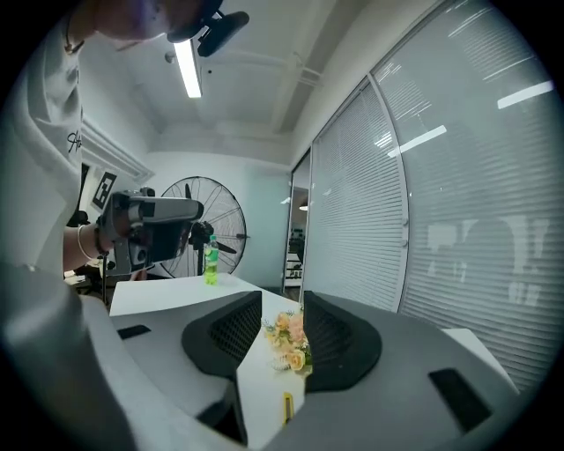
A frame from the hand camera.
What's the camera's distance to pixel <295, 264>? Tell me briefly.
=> About 271 centimetres.
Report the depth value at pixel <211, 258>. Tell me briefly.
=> Around 59 centimetres.
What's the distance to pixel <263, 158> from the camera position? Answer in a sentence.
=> It's roughly 247 centimetres from the lens.
